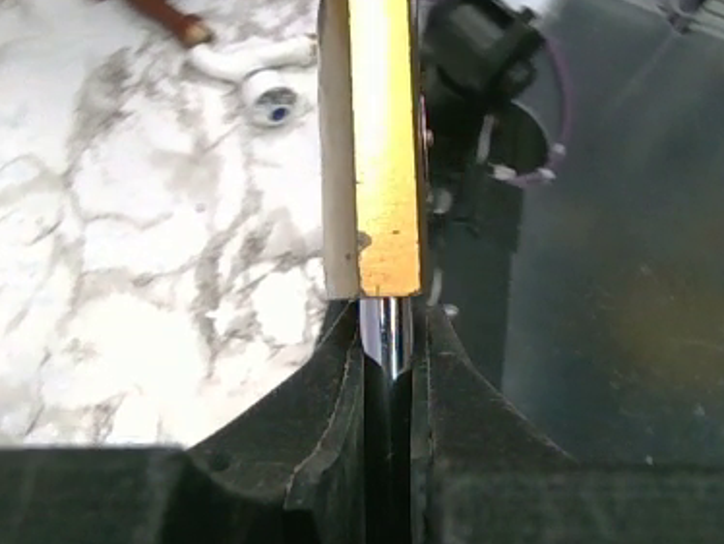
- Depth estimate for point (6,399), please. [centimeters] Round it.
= 47
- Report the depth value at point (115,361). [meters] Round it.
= 0.49
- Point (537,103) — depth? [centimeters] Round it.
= 70
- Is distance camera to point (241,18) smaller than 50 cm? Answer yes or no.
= No
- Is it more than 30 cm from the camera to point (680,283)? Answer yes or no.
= Yes
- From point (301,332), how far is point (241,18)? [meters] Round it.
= 0.29
